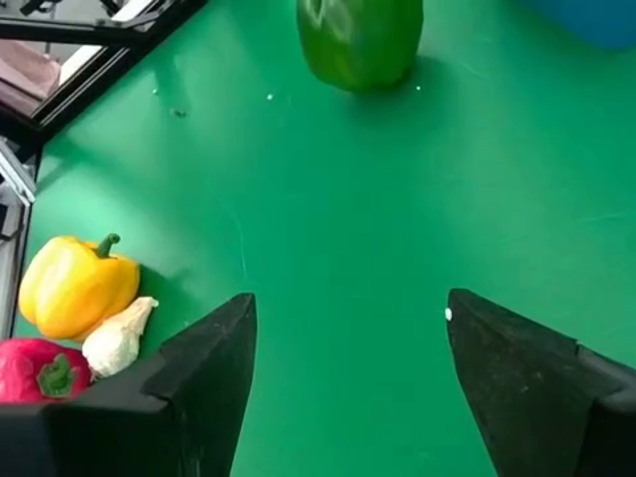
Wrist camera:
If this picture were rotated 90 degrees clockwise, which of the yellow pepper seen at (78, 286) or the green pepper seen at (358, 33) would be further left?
the yellow pepper
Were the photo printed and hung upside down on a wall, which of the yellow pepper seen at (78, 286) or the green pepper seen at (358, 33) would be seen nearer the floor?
the green pepper
